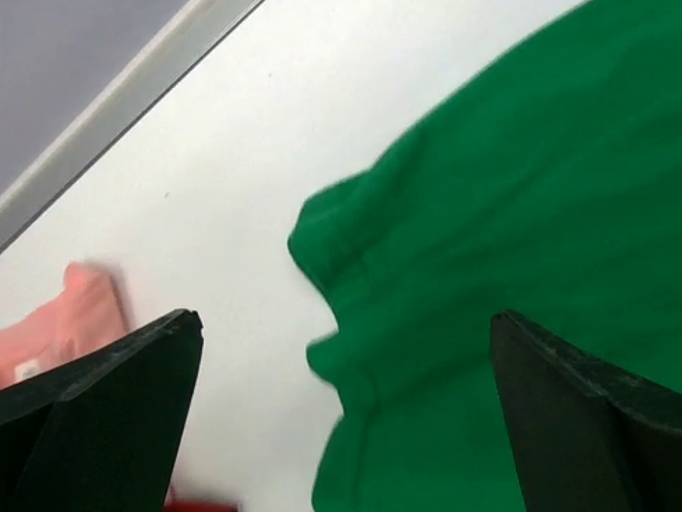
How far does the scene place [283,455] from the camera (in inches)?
10.71

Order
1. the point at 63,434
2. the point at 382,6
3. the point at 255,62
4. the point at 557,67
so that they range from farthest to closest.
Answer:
the point at 255,62
the point at 382,6
the point at 557,67
the point at 63,434

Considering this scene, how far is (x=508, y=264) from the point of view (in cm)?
21.3

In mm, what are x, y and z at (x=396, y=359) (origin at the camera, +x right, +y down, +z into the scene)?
(25, 45, 238)

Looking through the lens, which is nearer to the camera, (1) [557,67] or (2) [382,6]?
(1) [557,67]

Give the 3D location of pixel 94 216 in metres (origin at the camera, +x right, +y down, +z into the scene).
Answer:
(-0.151, -0.024, 0.340)

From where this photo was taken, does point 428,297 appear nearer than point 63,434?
No

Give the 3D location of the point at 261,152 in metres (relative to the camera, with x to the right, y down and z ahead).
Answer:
(-0.040, -0.053, 0.282)

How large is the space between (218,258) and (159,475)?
178 millimetres

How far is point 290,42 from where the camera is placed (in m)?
0.276

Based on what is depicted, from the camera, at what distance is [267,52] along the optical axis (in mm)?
282

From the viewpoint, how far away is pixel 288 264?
0.896 ft

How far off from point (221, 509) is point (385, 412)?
110 millimetres

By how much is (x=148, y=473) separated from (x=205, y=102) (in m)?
0.227

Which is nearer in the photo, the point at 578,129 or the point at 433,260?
the point at 578,129

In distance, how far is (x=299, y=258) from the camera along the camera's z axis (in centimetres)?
24.0

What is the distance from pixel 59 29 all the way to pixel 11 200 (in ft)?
0.508

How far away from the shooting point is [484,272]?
0.712 ft

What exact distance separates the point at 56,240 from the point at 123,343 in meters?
0.278

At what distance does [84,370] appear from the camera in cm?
10.1

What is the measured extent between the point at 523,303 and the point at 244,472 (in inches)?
6.65

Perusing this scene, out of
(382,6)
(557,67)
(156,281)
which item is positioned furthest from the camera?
(156,281)

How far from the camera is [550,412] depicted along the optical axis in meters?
0.100
